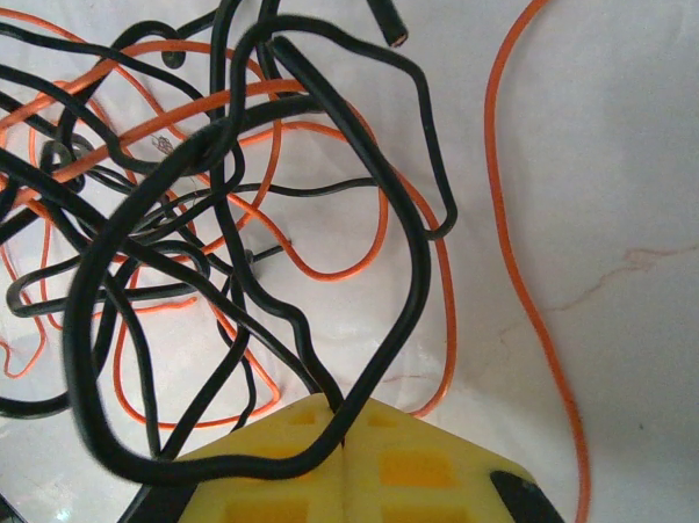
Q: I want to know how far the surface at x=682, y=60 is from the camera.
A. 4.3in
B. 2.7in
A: B
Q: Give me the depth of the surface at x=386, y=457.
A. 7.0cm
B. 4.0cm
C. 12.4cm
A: A
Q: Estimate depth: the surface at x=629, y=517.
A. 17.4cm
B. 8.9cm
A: B
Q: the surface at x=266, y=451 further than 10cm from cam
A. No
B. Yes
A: A
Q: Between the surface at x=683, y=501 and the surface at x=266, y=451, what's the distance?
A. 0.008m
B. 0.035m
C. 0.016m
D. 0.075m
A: D
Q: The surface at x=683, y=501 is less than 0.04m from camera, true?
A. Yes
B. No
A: B
